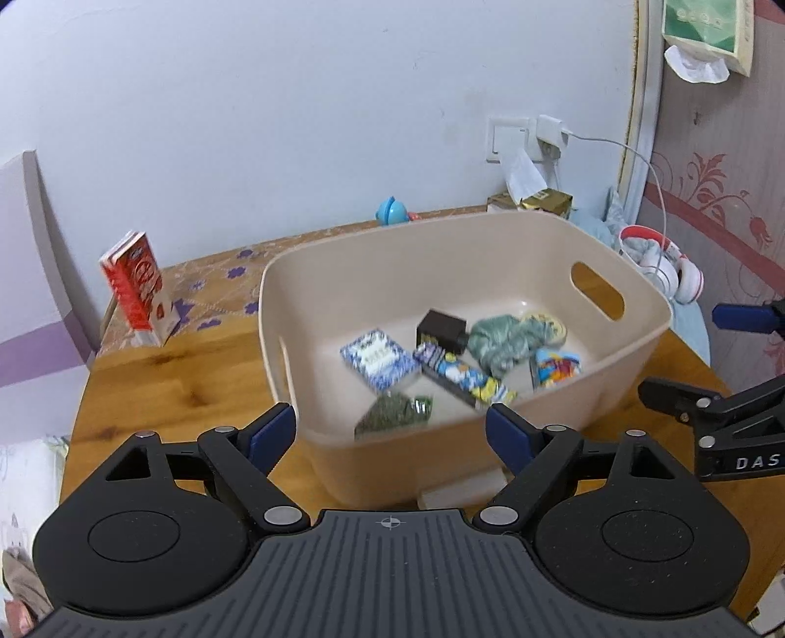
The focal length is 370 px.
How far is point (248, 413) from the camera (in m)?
0.312
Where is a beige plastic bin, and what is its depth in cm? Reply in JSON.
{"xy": [470, 266], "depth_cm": 36.9}
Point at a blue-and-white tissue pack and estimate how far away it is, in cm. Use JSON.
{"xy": [374, 355], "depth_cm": 33.0}
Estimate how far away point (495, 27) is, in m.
0.444
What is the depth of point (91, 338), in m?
0.524
